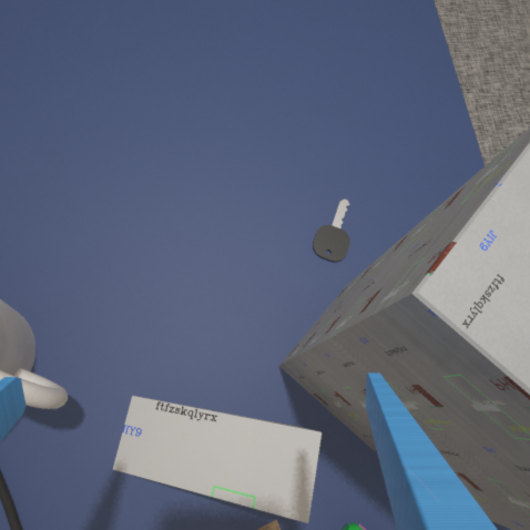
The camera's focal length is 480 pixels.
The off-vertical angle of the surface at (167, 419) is 60 deg.
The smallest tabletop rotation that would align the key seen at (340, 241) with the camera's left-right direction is 70 deg.
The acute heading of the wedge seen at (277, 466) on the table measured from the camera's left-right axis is 11 deg.
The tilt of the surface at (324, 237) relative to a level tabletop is 0 deg.
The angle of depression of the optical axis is 73 deg.
